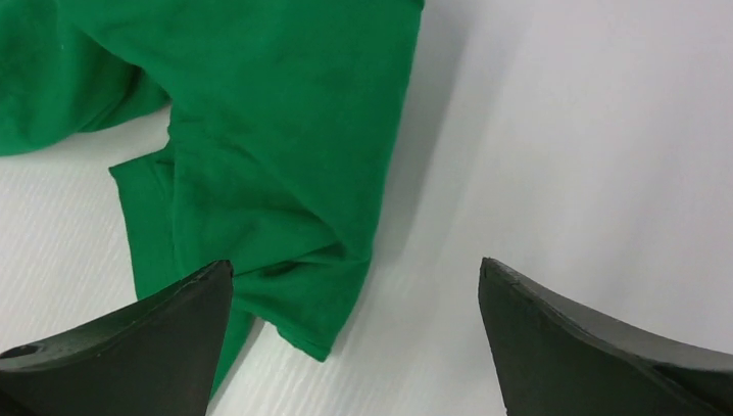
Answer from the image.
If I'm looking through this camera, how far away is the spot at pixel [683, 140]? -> 22.1 cm
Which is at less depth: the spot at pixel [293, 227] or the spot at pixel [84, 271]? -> The spot at pixel [293, 227]
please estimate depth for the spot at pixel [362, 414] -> 21.5 cm
